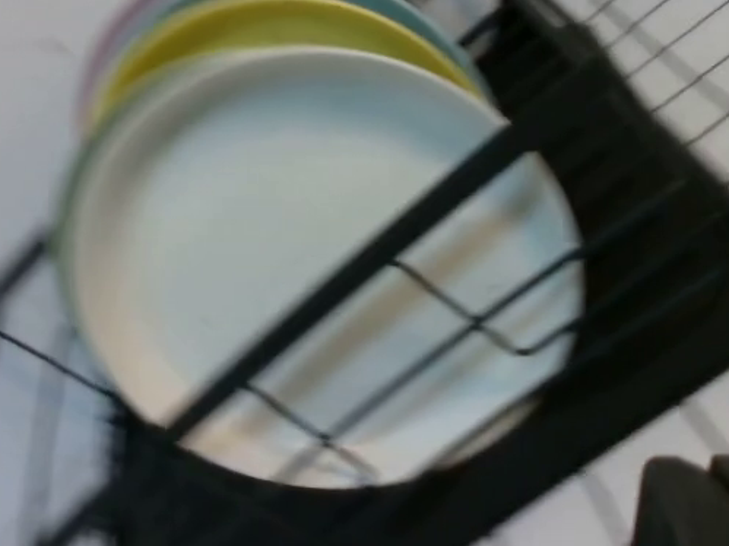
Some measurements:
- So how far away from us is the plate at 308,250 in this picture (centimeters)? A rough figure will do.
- Its depth is about 35 cm.
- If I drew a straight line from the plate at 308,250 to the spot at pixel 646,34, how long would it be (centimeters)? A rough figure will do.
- About 21 cm, straight-line.
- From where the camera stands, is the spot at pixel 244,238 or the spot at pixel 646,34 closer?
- the spot at pixel 244,238
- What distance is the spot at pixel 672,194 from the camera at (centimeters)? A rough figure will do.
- It's about 34 cm away.
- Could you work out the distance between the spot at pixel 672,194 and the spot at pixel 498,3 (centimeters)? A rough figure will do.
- That's roughly 18 cm.
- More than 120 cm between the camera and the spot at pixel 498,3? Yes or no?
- No
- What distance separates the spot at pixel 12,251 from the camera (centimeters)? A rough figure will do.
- About 54 cm.
